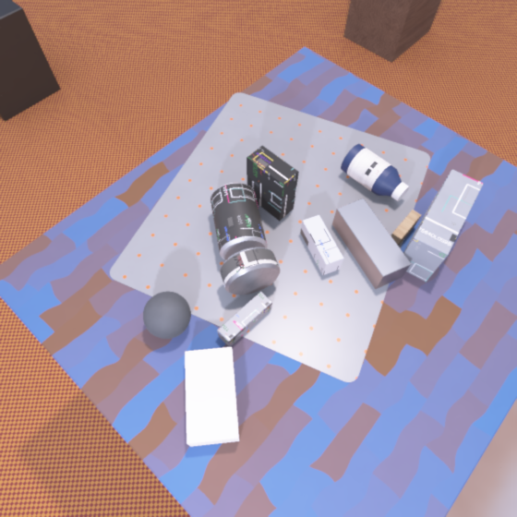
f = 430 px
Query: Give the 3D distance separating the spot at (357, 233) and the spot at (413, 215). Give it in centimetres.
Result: 10.7
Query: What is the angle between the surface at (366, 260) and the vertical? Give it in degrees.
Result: 1
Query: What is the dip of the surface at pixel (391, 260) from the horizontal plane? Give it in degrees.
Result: 0
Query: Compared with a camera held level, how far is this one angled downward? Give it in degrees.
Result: 61
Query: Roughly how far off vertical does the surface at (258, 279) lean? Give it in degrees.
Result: 0
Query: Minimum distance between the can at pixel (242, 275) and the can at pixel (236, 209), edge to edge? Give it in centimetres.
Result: 1.5
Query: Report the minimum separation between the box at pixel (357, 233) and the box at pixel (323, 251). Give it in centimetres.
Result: 2.8
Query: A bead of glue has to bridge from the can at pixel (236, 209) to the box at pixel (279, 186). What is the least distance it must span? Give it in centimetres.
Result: 0.8
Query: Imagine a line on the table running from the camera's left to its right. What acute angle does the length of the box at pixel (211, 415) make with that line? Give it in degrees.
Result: 84
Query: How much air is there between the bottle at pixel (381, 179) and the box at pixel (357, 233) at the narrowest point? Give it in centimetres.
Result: 4.3
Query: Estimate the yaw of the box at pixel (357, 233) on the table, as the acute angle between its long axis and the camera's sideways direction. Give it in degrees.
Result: 65
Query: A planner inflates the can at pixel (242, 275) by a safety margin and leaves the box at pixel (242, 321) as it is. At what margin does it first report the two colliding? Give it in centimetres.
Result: 1.1
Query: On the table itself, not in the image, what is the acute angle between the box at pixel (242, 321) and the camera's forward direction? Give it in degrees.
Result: 44
